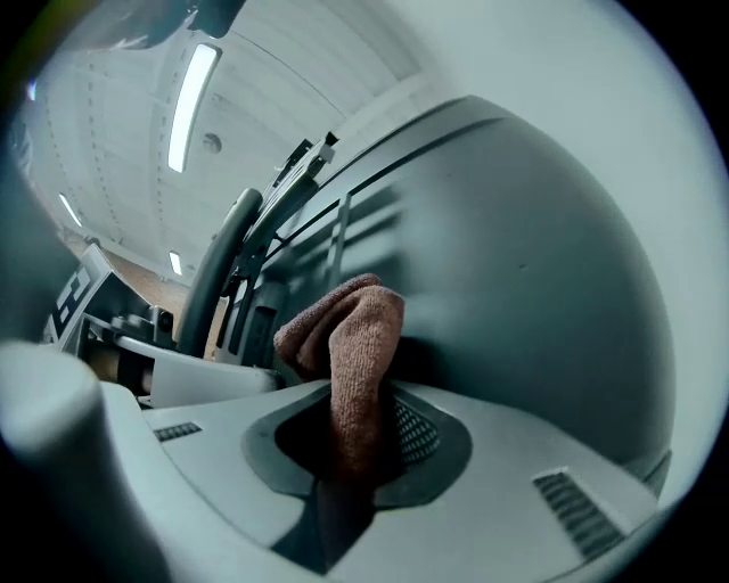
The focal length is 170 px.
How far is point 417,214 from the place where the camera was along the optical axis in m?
0.15

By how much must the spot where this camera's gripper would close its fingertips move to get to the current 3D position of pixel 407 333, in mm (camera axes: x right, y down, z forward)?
(37, -23, 8)

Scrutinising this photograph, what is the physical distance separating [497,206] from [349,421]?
0.17m

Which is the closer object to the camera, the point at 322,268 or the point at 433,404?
the point at 433,404

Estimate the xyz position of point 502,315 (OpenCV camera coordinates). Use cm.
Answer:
(7.8, 1.5, 8.0)

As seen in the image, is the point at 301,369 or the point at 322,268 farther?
the point at 322,268

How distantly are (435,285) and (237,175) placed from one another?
237.7 cm

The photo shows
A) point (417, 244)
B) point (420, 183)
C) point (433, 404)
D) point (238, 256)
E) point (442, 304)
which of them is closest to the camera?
point (433, 404)

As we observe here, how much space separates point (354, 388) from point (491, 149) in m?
0.23

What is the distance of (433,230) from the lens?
0.13 metres

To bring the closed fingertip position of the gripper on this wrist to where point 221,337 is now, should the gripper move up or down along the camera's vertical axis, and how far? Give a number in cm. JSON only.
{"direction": "down", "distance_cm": 7.6}

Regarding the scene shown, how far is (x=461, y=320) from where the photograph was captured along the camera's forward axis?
9.5 cm

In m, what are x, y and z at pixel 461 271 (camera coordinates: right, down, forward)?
(0.065, -0.012, 0.105)

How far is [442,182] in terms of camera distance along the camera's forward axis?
0.14m

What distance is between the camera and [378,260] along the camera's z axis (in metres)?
0.16

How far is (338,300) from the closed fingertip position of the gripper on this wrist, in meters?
0.05

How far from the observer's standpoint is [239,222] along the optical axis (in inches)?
10.20

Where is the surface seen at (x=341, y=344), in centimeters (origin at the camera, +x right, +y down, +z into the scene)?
(-1.2, 2.9, 8.7)

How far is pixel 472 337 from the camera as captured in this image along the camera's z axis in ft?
0.29

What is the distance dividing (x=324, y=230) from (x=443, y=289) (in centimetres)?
21.8

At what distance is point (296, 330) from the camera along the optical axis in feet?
0.35

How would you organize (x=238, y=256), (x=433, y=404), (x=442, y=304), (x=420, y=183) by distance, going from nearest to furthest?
1. (x=433, y=404)
2. (x=442, y=304)
3. (x=420, y=183)
4. (x=238, y=256)

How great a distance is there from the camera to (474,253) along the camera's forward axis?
103 millimetres

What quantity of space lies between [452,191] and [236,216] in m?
0.34

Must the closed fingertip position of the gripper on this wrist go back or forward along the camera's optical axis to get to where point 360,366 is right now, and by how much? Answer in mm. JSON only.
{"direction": "back", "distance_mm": 28}

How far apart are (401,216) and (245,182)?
2.30 m

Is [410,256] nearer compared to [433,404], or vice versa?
[433,404]
